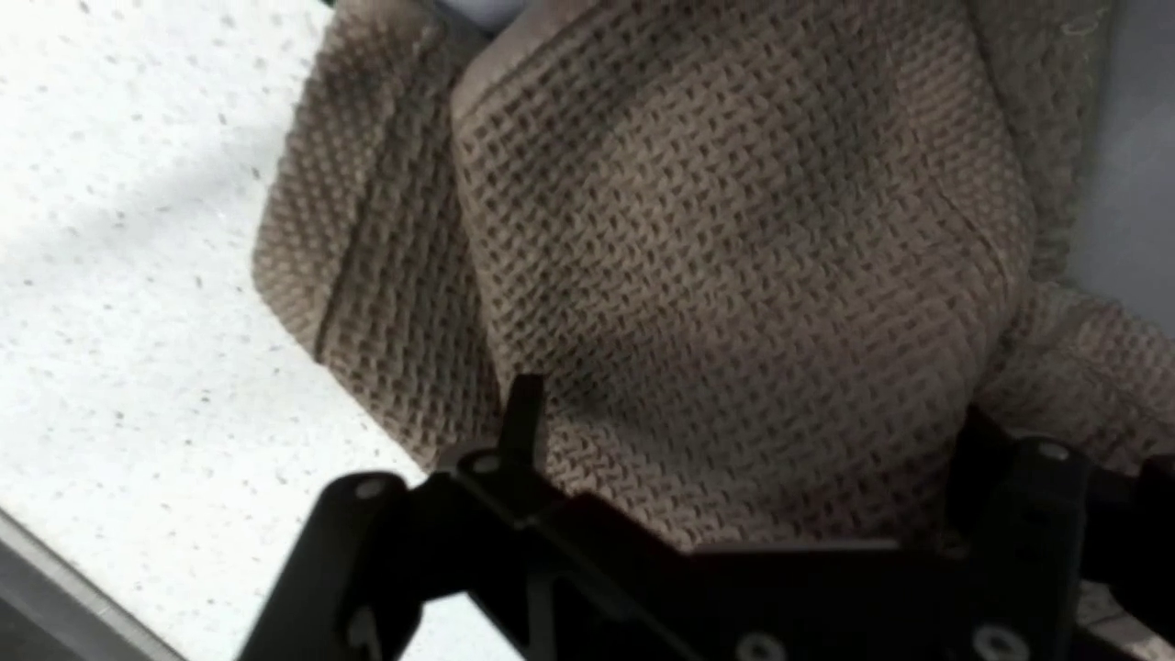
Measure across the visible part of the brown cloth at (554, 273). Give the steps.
Physical span: about 17.8 cm
Edge pixels: (255, 273), (1060, 273)
Span in pixels = 1060 - 255 = 805 px
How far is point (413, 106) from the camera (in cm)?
13.6
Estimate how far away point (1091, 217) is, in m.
0.155
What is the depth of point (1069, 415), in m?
0.140
